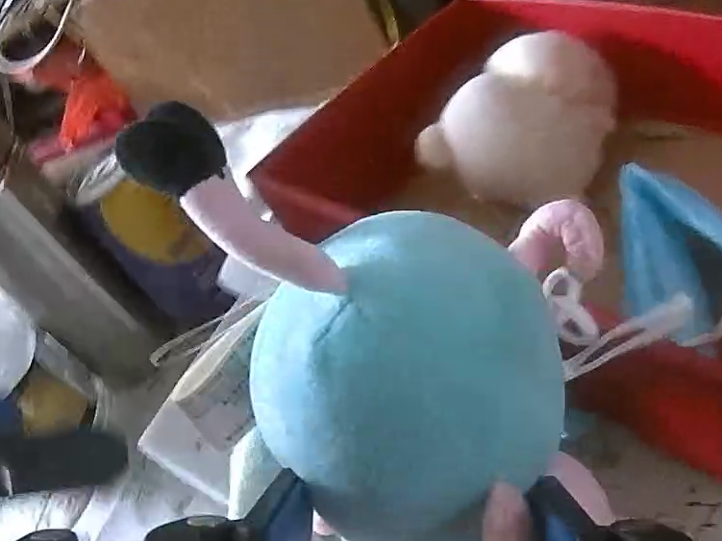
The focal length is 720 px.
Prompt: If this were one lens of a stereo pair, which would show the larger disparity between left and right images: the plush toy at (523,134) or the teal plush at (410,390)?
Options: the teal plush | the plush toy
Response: the teal plush

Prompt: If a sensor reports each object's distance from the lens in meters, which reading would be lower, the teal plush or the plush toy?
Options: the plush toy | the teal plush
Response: the teal plush

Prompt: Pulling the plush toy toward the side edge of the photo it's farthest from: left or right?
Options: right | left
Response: left

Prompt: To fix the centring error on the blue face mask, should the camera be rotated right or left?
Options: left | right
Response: right

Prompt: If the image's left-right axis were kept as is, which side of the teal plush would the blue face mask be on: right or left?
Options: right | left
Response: right

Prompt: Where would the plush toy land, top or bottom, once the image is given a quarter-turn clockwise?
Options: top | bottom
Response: bottom

